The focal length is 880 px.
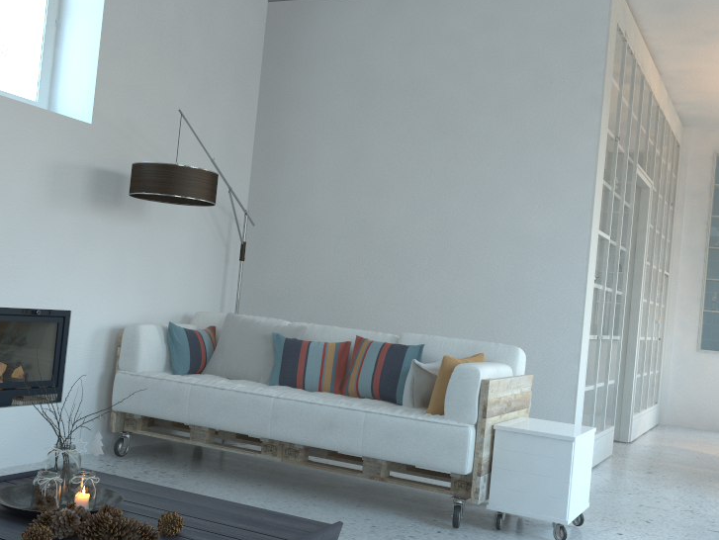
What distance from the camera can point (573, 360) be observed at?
5.50 meters

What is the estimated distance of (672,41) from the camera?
6.79m

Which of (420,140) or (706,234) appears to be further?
(706,234)

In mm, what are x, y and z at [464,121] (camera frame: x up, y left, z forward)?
(1003, -706, 5925)

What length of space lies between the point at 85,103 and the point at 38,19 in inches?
20.7

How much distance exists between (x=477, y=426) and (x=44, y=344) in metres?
2.29

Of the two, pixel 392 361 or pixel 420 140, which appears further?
pixel 420 140

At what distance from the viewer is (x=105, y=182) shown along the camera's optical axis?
4.90 meters

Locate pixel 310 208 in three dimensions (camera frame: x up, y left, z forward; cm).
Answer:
(45, 36, 639)

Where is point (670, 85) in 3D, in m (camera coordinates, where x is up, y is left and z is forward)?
(1.68, -2.82, 8.02)

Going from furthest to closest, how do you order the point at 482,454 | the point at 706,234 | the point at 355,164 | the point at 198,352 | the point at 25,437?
the point at 706,234 > the point at 355,164 > the point at 198,352 > the point at 25,437 > the point at 482,454

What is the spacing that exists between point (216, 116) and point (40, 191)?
161 centimetres

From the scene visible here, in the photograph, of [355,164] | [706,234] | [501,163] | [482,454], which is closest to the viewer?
[482,454]

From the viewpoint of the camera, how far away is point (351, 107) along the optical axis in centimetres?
630

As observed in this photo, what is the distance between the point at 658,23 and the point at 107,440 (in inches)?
188

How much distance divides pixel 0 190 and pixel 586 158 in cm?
345

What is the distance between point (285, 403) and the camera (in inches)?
174

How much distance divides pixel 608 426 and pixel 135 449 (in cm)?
355

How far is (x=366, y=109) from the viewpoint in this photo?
20.5ft

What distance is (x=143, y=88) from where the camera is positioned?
5.14 metres

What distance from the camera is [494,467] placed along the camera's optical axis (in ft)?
13.5

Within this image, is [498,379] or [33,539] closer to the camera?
[33,539]

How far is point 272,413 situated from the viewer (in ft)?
14.6
